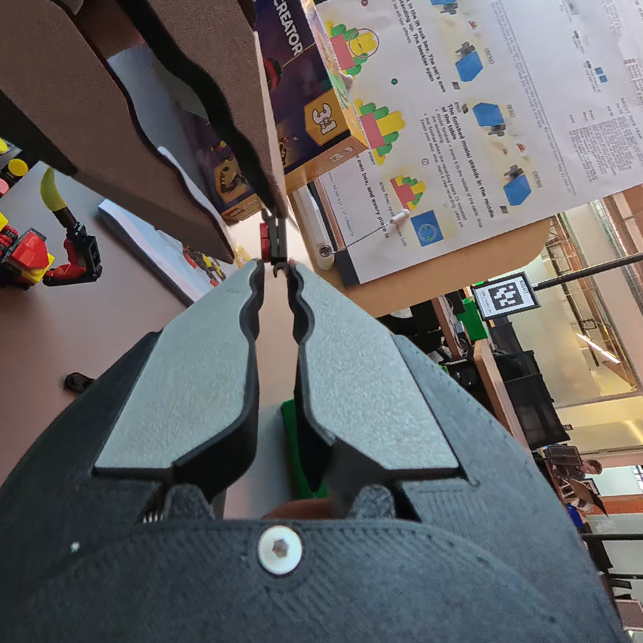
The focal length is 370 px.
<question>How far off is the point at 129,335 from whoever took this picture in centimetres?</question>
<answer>20.8 cm</answer>
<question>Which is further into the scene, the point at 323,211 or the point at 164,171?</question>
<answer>the point at 323,211</answer>
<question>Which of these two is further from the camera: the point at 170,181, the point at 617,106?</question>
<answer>the point at 617,106</answer>
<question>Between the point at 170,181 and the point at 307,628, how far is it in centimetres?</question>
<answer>11.2 cm</answer>
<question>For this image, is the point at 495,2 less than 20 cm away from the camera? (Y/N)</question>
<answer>N</answer>
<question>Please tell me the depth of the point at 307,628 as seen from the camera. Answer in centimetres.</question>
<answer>4.5 cm</answer>
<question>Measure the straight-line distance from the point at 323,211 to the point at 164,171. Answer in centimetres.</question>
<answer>26.1 cm</answer>
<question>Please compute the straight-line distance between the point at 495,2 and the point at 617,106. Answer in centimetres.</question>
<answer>17.1 cm</answer>
